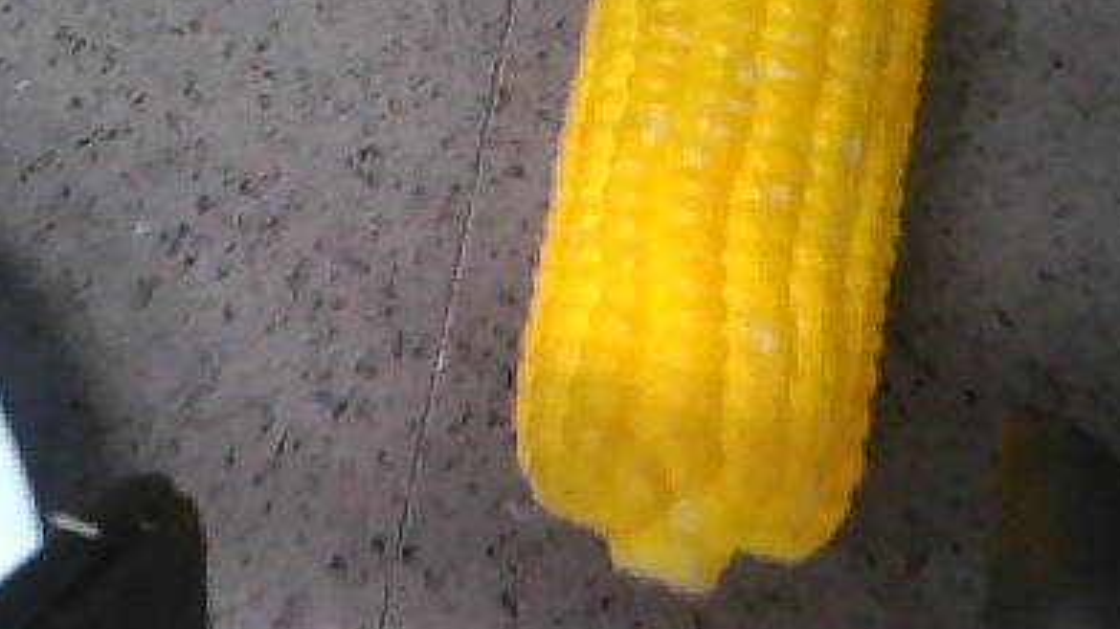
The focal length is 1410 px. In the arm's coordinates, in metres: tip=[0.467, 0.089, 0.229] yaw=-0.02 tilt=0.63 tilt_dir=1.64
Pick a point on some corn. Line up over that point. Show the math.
Corn: at (725, 208)
Where the gripper would land: (649, 572)
Offset right in the picture ≈ 0.012 m
Offset up in the picture ≈ 0.044 m
Picture right, in the arm's axes = (cos(yaw), sin(yaw)) = (cos(-0.02), sin(-0.02)) = (1.000, -0.020)
Picture up, in the arm's axes = (-sin(yaw), cos(yaw)) = (0.020, 1.000)
Move = offset right × picture right + offset up × picture up = 0.012 × (1.000, -0.020) + 0.044 × (0.020, 1.000) = (0.013, 0.044) m
Target = tip + move = (0.467, 0.089) + (0.013, 0.044) = (0.480, 0.133) m
Length of the move = √(0.013² + 0.044²) = 0.046 m
Lined up before the move (within 0.02 m)? 0.046 ≥ 0.02, so no
